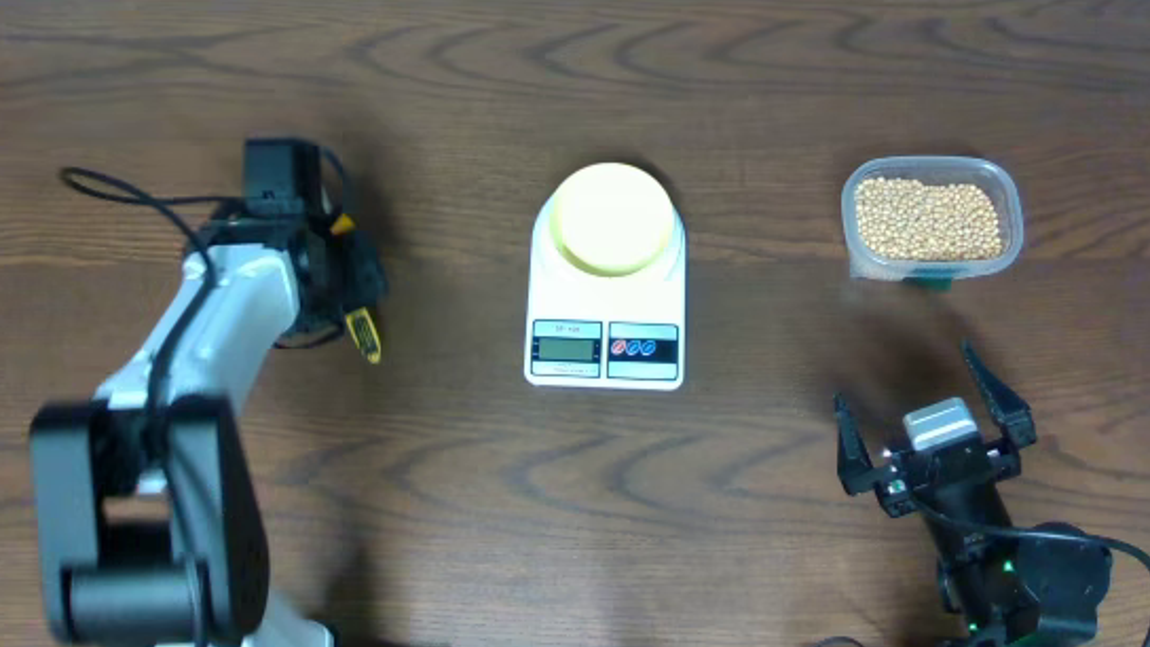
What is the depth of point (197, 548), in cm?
45.9
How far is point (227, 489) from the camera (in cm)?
46.7
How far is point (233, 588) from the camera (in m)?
0.47
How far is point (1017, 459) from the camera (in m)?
0.68
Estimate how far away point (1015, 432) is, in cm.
69.8
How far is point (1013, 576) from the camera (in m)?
0.60
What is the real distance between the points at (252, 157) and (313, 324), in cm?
17.8
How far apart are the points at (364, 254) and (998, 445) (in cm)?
52.7
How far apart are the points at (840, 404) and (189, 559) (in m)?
0.50
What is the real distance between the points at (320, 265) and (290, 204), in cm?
5.5
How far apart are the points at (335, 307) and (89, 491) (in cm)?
37.8
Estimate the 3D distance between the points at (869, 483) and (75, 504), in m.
0.54
